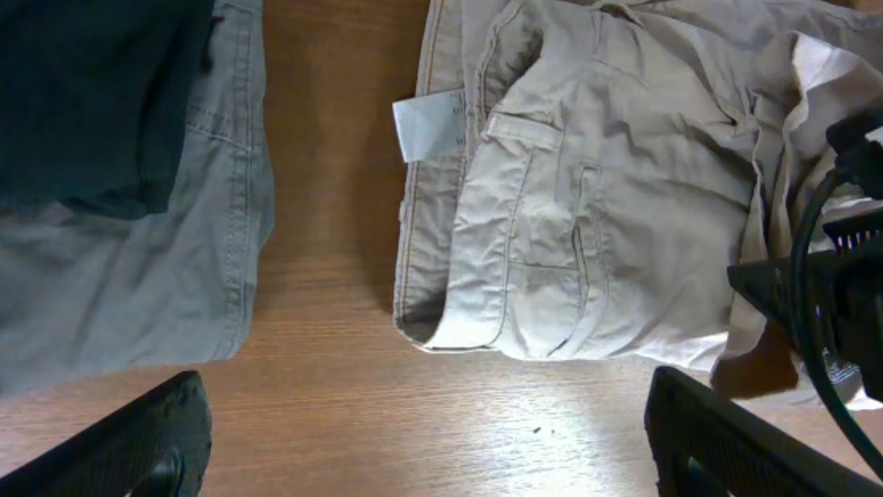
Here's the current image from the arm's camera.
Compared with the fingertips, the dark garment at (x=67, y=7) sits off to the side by 13 centimeters left.
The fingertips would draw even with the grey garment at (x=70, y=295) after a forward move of 11 centimeters.
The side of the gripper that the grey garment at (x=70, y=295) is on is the left.
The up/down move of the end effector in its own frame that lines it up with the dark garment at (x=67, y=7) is 6 centimeters up.
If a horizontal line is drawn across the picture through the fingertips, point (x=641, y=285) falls above it.
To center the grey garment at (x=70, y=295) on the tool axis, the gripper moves 16 centimeters left and 6 centimeters down.
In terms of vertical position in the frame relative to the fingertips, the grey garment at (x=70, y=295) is further up.
